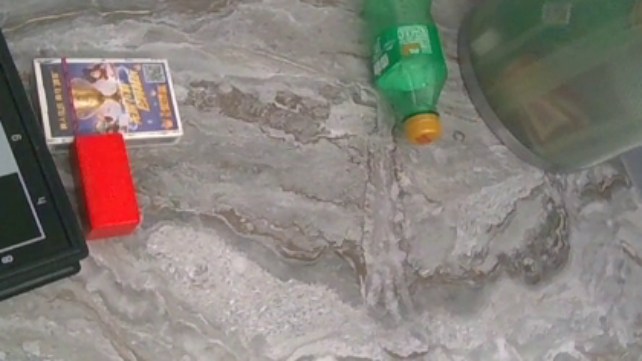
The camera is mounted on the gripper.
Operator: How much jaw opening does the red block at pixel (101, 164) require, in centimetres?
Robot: Around 3.1 centimetres across.
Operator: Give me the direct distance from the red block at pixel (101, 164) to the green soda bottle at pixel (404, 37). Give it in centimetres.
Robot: About 26.6 centimetres, straight-line.
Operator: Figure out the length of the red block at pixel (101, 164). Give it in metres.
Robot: 0.063 metres or so.
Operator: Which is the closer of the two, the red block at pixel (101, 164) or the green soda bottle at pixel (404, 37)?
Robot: Closer: the red block
